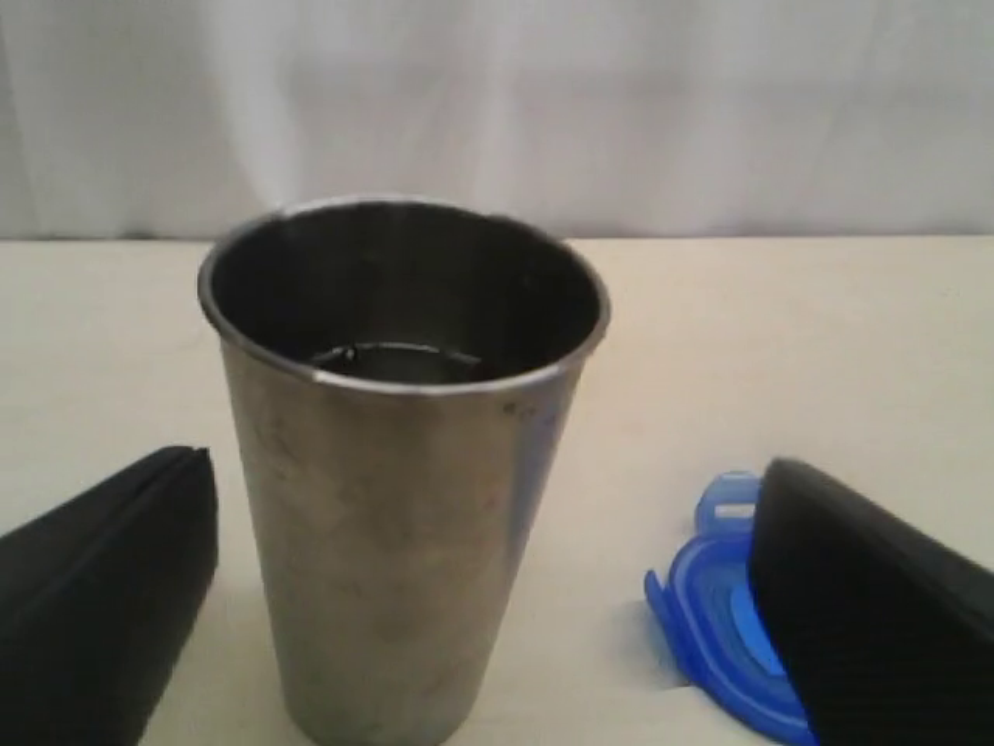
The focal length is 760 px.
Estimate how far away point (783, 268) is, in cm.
55.4
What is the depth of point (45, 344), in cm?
37.8
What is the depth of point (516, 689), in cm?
24.9
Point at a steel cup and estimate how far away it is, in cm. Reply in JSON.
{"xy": [381, 544], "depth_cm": 16.1}
